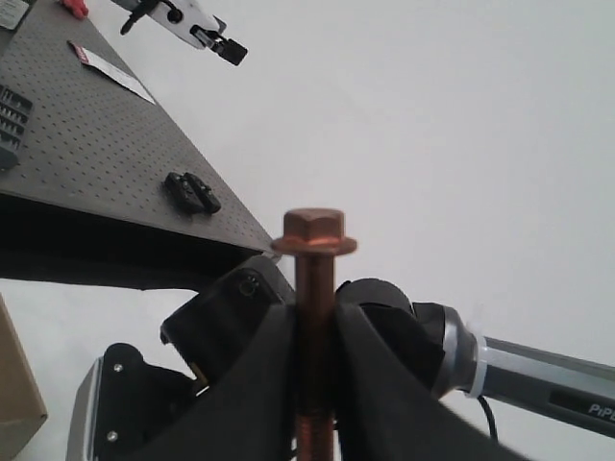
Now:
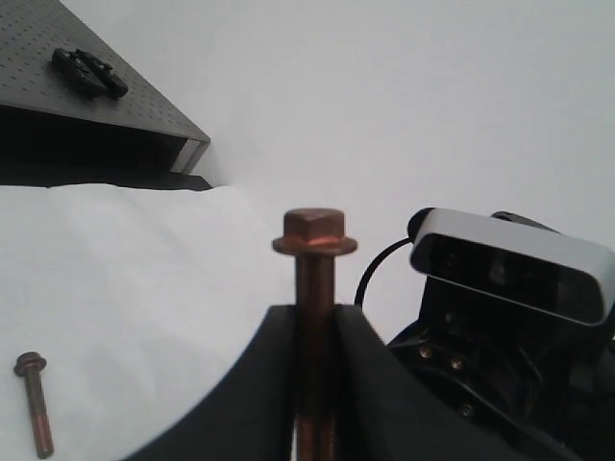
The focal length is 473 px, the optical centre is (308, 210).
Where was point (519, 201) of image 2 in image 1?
[576, 355]
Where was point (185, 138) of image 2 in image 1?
[261, 252]
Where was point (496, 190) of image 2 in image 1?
[552, 341]
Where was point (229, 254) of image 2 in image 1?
hidden
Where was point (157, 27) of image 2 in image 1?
[252, 155]
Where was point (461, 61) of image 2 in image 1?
[520, 212]
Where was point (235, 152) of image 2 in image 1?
hidden
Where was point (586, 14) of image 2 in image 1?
out of view
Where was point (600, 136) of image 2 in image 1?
out of view
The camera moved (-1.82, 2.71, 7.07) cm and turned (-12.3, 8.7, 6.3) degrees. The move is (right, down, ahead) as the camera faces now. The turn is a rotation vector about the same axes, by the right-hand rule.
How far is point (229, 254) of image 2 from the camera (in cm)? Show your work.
In image 1: hidden, so can't triangulate
Depth by eye ≈ 67.3 cm
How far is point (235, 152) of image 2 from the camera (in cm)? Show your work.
In image 1: hidden, so can't triangulate
Depth by eye ≈ 85.7 cm
